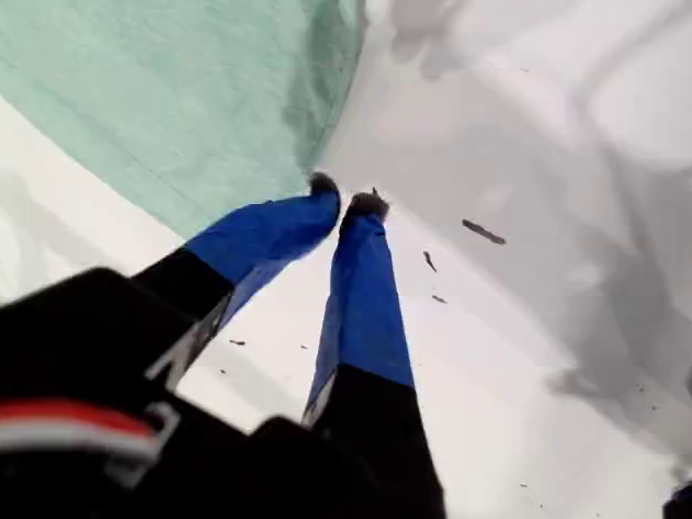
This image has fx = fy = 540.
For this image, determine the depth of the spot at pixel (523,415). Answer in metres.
approx. 0.278 metres
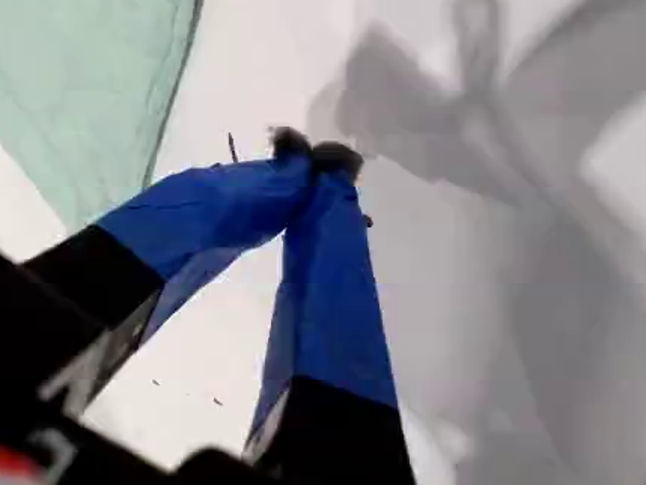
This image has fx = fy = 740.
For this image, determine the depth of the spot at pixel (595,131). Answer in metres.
approx. 0.155 metres
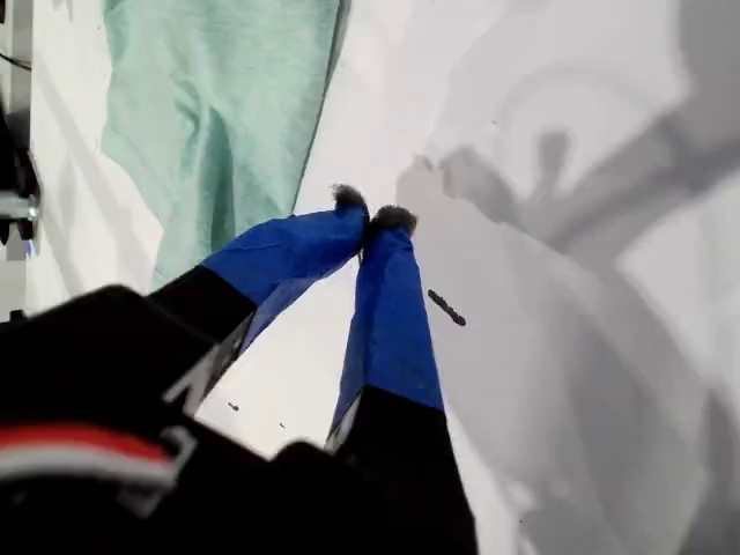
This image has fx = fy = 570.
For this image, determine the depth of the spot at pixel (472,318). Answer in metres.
approx. 0.203 metres
